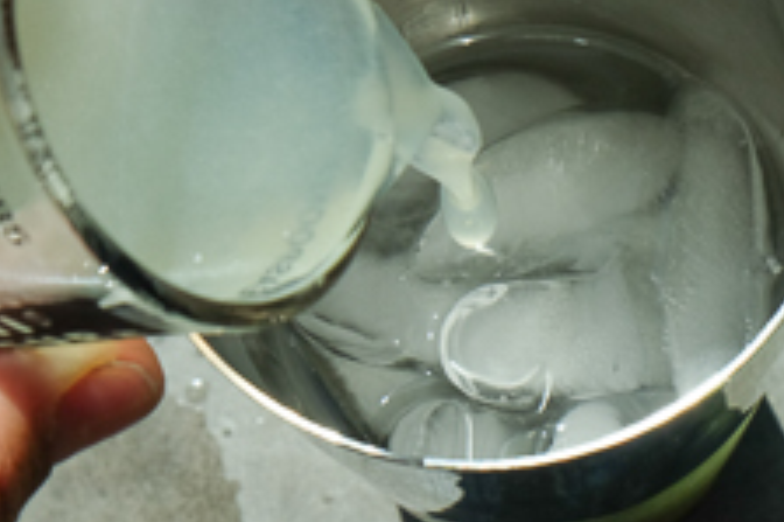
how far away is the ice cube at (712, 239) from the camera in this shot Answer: Approx. 27.7 cm.
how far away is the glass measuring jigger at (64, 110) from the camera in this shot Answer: Approx. 19.5 cm.
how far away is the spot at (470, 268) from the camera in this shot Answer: Approx. 28.8 cm.
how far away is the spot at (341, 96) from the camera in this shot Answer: Approx. 21.3 cm.
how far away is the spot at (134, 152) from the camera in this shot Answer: Approx. 19.8 cm.
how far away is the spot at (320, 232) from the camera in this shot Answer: Approx. 21.1 cm.
